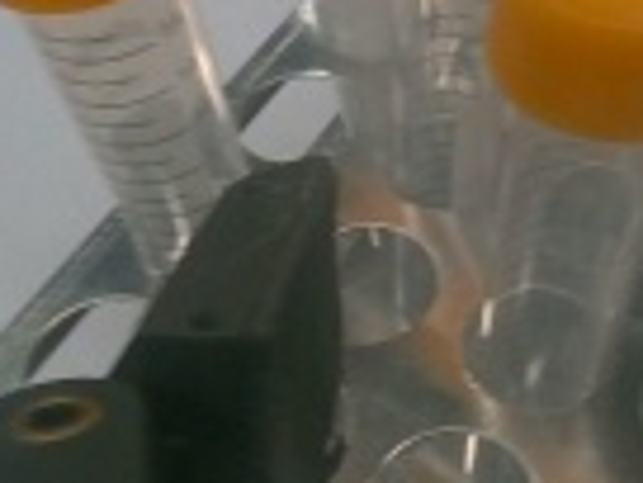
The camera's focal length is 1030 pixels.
**Question:** Check whether the distance from the camera to the spot at 87,291 is below 30 cm. (Y/N)
**Answer:** Y

**Question:** So how far away from us is the spot at 92,120 in this picture?
**Answer:** Around 11.6 cm

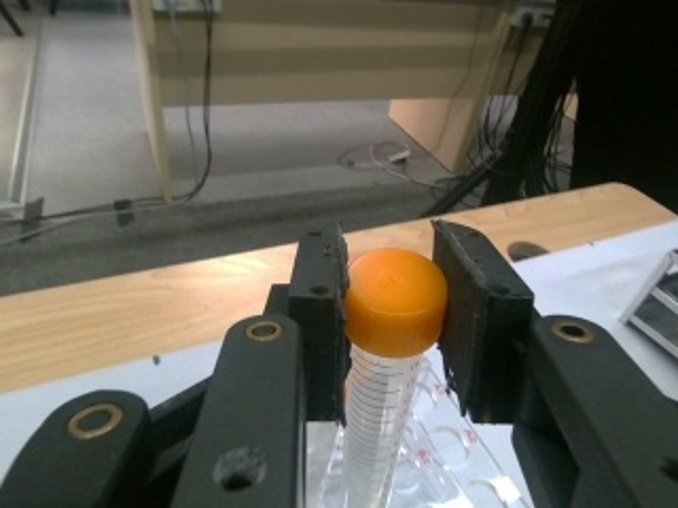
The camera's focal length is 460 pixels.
**Question:** Check whether the distance from the camera to the spot at 70,22 is below 100 cm. (Y/N)
**Answer:** N

**Question:** So how far away from us is the spot at 331,37 in this picture?
**Answer:** Around 138.7 cm

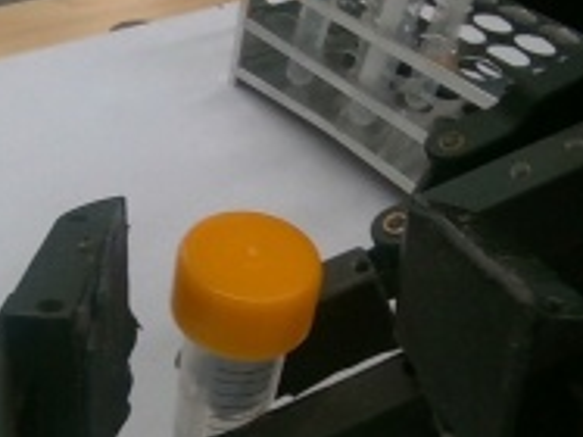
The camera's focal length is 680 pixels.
**Question:** Check whether the distance from the camera to the spot at 531,397 is below 5 cm. (Y/N)
**Answer:** N

**Question:** So how far away from us is the spot at 88,238 in this picture?
**Answer:** Around 9.1 cm

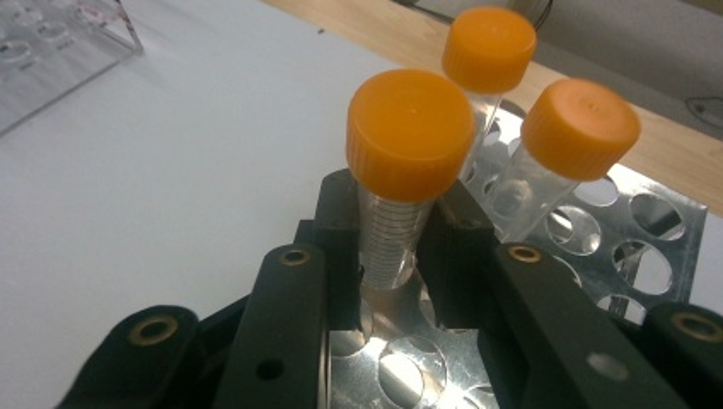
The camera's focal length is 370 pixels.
**Question:** Check whether the distance from the camera to the spot at 515,379 is below 3.2 cm. (Y/N)
**Answer:** N

**Question:** So how far away from us is the spot at 601,259 in this picture?
**Answer:** Around 12.0 cm

